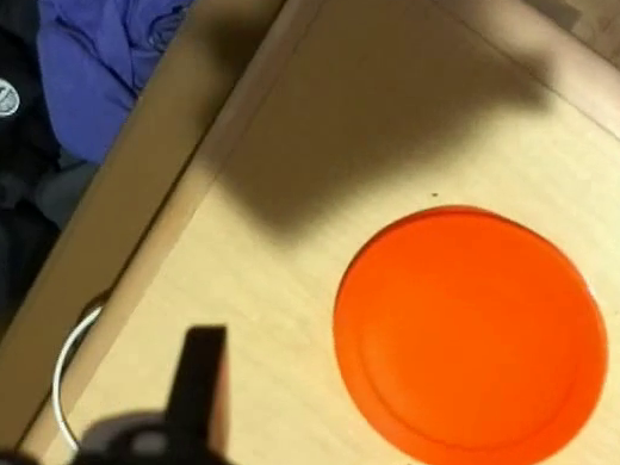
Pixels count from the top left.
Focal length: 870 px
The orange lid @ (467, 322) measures 15.3 centimeters across.
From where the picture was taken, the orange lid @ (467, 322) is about 48.7 centimeters away.
